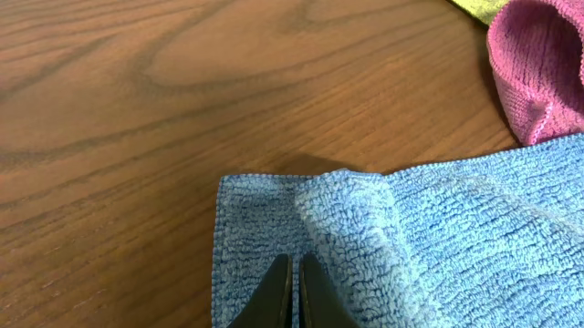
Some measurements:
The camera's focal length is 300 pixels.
Straight-line distance, the purple cloth near (539, 74) to pixel (464, 168): 81 millimetres.
In the depth comparison of pixel (291, 17) and pixel (135, 196), the closer one is pixel (135, 196).
Between the purple cloth near (539, 74) and pixel (378, 266), the one that lies farther from the camera is the purple cloth near (539, 74).
